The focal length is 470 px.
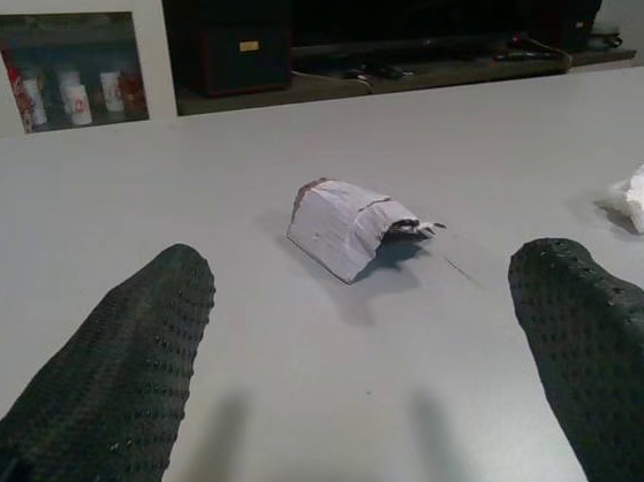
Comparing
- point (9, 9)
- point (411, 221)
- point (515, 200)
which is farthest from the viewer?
point (9, 9)

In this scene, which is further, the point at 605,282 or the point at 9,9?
the point at 9,9

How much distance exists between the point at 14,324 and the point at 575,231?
34.9 centimetres

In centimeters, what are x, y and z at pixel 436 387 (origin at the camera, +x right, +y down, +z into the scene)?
(5.0, 6.4, 20.5)

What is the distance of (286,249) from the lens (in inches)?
11.91

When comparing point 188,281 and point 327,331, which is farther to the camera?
point 327,331

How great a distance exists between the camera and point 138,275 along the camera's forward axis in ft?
0.27

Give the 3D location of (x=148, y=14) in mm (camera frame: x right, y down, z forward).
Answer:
(-347, -453, 913)

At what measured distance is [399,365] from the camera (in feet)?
0.71

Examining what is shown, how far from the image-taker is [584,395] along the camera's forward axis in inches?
2.94

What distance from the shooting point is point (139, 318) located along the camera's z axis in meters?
0.07

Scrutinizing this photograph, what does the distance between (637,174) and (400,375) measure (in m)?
0.27

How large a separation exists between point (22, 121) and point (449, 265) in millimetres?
931

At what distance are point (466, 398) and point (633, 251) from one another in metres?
0.19

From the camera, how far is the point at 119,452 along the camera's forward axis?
62mm

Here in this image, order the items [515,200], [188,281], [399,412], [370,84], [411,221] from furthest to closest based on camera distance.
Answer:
[370,84] > [515,200] > [411,221] > [399,412] > [188,281]

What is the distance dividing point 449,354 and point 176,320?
17.1 centimetres

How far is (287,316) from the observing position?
0.800 ft

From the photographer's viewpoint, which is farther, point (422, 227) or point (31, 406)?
point (422, 227)

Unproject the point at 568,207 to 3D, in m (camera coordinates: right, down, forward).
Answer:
(0.192, -0.026, 0.360)

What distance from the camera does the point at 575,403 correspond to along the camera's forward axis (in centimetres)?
7.7

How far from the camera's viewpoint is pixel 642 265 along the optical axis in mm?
294

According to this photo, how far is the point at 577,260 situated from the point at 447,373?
14.3 cm
